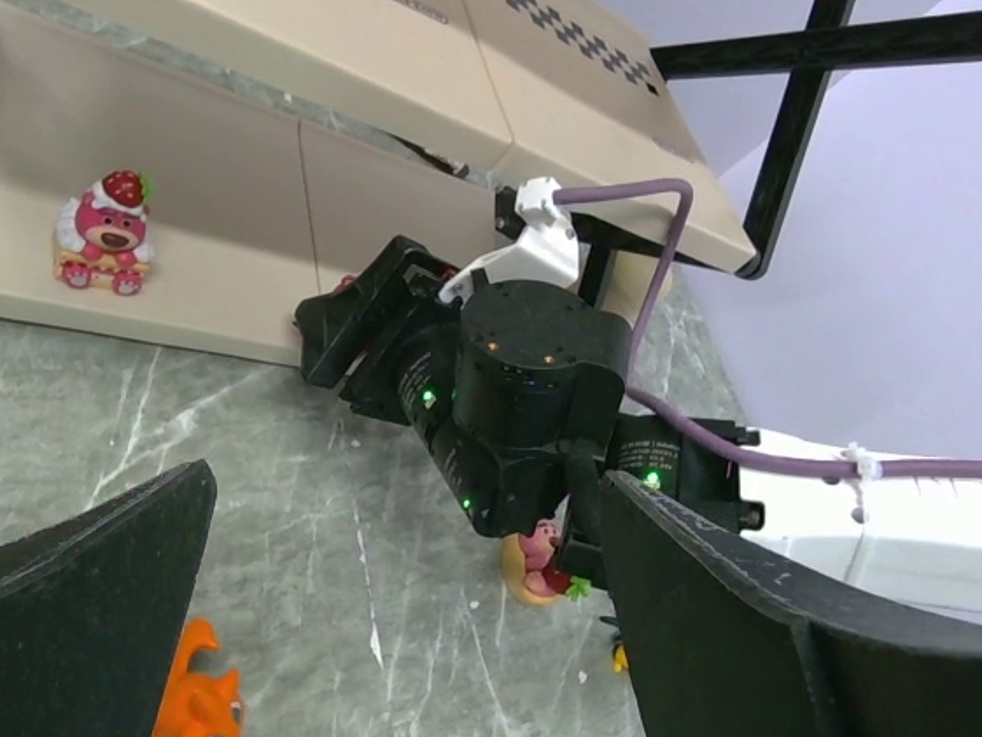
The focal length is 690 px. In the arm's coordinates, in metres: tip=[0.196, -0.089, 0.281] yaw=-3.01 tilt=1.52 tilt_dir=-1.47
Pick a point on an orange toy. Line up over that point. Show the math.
Orange toy: at (200, 718)
Where the gripper would land: (102, 702)
Offset right in the image ~ 0.032 m
Offset up in the image ~ -0.011 m
Image right, in the arm's axes = (cos(yaw), sin(yaw)) = (cos(-3.01), sin(-3.01)) = (-0.991, -0.131)
Image up, in the arm's axes = (-sin(yaw), cos(yaw)) = (0.131, -0.991)
Move = offset right * image right + offset up * image up = 0.032 * (-0.991, -0.131) + (-0.011) * (0.131, -0.991) = (-0.033, 0.007) m
Goal = tip + move = (0.196, -0.089) + (-0.033, 0.007) = (0.163, -0.082) m
Length of the move = sqrt((-0.033)**2 + 0.007**2) = 0.034 m
Already lined up (within 0.02 m)? 0.034 >= 0.02, so no
